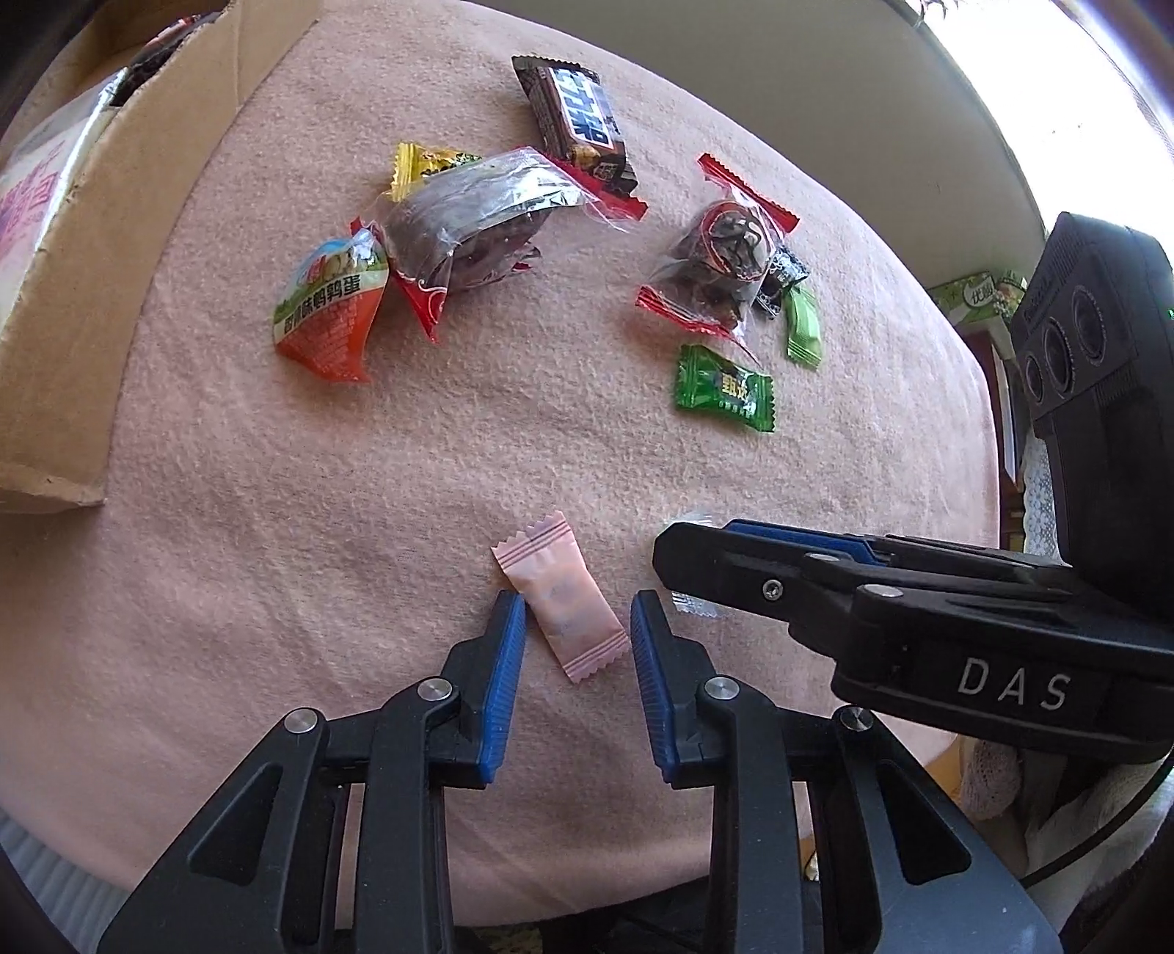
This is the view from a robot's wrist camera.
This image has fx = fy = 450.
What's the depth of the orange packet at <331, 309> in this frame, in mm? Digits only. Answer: 93
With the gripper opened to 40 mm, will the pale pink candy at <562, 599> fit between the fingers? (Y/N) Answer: Y
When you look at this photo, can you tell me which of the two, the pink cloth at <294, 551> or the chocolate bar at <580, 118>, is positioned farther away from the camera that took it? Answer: chocolate bar
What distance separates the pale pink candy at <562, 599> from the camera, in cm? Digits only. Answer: 12.3
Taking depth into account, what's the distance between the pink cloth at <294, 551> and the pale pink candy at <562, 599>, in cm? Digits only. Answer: 7.4
